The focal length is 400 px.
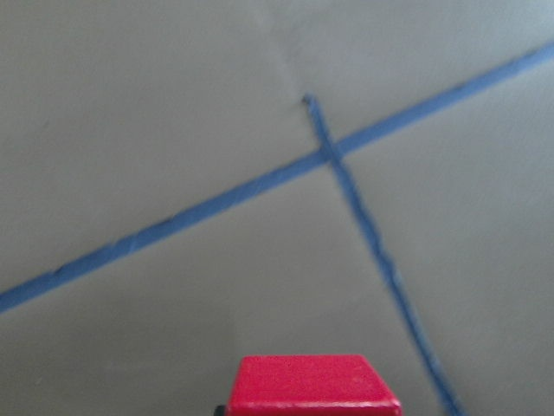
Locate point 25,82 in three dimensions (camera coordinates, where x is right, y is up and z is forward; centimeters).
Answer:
(-14.6, 7.4, 23.2)

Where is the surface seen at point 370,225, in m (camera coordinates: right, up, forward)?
(0.055, -0.009, 0.237)

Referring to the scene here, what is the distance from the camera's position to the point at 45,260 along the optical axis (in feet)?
0.711

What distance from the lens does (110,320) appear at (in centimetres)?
21.5

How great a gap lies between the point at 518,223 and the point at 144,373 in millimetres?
234

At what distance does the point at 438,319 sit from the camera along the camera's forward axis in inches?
9.12

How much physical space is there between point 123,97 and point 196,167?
60 millimetres

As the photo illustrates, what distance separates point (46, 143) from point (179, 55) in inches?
3.62

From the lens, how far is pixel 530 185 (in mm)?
251

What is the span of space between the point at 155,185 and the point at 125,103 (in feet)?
0.173

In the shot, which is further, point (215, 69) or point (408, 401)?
point (215, 69)

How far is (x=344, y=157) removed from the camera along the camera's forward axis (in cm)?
24.2

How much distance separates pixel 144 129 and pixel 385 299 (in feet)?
0.557

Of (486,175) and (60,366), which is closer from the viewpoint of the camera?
(60,366)

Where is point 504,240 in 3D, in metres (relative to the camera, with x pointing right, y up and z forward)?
(0.137, -0.018, 0.243)

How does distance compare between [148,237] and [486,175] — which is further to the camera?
[486,175]

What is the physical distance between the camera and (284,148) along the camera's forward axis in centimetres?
24.0

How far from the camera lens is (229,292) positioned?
0.223 m

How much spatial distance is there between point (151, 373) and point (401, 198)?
171 millimetres

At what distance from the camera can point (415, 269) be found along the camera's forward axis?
0.771 ft

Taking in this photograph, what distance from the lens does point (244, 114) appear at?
0.790 ft
